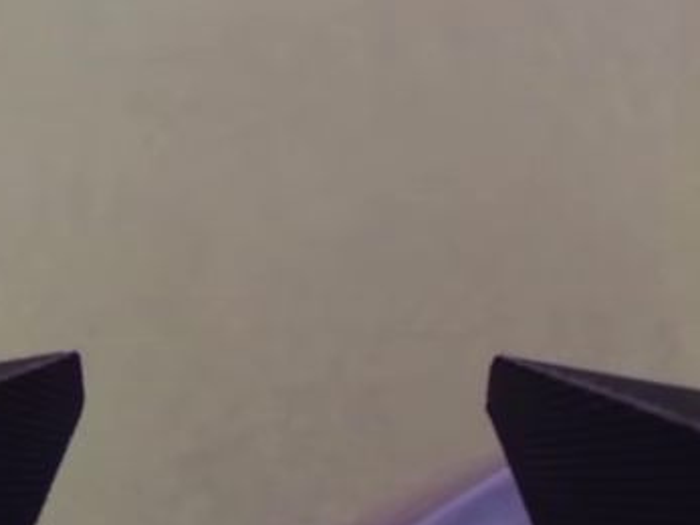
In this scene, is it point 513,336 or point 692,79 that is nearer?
point 513,336

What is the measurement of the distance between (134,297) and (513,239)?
0.166 meters

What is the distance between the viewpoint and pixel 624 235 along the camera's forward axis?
12.94 inches

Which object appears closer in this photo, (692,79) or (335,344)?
(335,344)

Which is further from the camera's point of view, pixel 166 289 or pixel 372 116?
pixel 372 116

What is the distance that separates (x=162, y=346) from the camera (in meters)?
0.256

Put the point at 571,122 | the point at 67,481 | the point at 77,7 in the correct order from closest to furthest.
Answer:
1. the point at 67,481
2. the point at 77,7
3. the point at 571,122

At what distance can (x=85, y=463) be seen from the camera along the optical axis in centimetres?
23.9

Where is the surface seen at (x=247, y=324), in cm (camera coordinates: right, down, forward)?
(-4.0, 2.4, 26.7)

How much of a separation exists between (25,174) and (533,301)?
22.3 cm

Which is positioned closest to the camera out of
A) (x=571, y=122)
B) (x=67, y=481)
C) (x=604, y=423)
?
(x=604, y=423)

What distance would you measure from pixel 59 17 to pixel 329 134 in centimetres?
12.9

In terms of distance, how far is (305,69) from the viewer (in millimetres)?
297

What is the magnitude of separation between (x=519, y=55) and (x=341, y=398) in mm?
190

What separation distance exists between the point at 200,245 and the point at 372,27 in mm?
131

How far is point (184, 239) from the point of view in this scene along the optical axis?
267 millimetres

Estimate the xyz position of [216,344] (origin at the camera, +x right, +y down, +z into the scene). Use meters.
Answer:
(-0.051, 0.032, 0.263)

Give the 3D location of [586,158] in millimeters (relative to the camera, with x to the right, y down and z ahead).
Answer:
(118, -50, 331)

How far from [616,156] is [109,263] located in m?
0.249

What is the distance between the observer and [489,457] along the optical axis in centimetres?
28.5

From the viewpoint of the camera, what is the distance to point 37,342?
0.796 ft

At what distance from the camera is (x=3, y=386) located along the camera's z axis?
78mm

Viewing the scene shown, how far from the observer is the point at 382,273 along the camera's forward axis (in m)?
0.288
